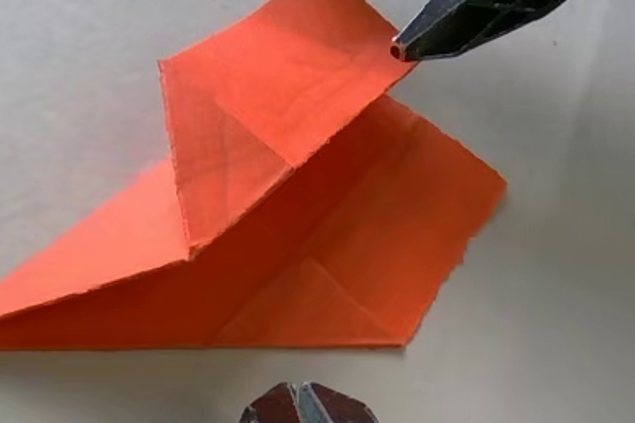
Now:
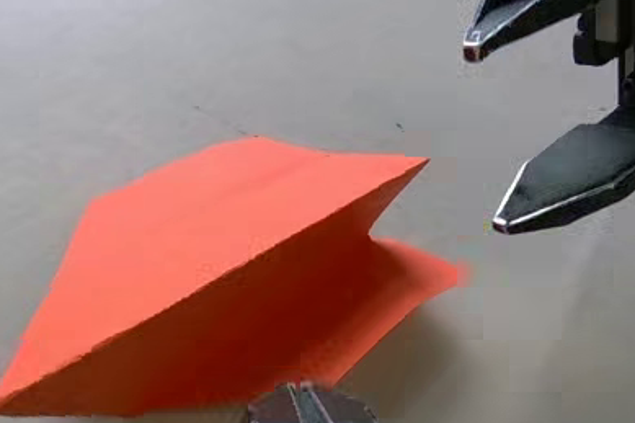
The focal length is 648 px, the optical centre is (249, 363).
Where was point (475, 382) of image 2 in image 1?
[480, 269]
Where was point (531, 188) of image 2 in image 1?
moved
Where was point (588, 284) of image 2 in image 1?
[582, 142]
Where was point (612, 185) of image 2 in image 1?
moved
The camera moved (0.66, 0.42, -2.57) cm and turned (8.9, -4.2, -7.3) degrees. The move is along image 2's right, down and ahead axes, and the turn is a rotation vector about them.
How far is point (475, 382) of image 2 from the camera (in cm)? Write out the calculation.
Same point in image 1: (480, 269)
Lens distortion: small
With the camera's turn undone = (480, 269) rotated by (-8.9, 4.2, 7.3) degrees = (537, 403)
Disparity in x = 537 − 475 = 62 px
Pixels from centre = 537 − 249 = 288 px
Depth = (focal length × move right − pixels from centre × move ahead) / disparity = (648 × 0.66 − 288 × (-2.57)) / 62 = (427.68 − (-740.16)) / 62 = 1167.84 / 62 = 18.8 cm
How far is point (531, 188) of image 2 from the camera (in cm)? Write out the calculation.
Same point in image 1: it moved, so can't triangulate
Depth by eye ≈ 18.5 cm
